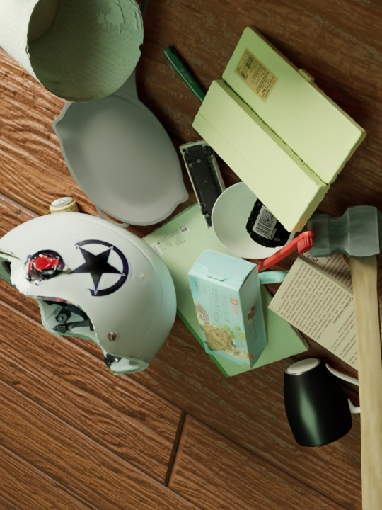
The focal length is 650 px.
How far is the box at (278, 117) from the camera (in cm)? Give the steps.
Opposite edges: (216, 79), (326, 193)
True size ≈ 16.7 cm
Apparent size = √((326 - 216)² + (193 - 79)²) = 158 px
Depth = focal length · true size / apparent size = 650 · 16.7 / 158 = 68.7 cm
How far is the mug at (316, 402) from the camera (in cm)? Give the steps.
Opposite edges: (317, 357), (317, 446)
True size ≈ 12.1 cm
Apparent size = 446 - 357 = 89 px
Depth = focal length · true size / apparent size = 650 · 12.1 / 89 = 88.4 cm
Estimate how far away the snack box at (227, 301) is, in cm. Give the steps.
Opposite edges: (219, 252), (238, 365)
True size ≈ 15.0 cm
Apparent size = √((238 - 219)² + (365 - 252)²) = 115 px
Depth = focal length · true size / apparent size = 650 · 15.0 / 115 = 84.8 cm
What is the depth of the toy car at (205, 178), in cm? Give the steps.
Opposite edges: (184, 144), (211, 226)
True size ≈ 10.7 cm
Apparent size = √((211 - 184)² + (226 - 144)²) = 86 px
Depth = focal length · true size / apparent size = 650 · 10.7 / 86 = 80.9 cm
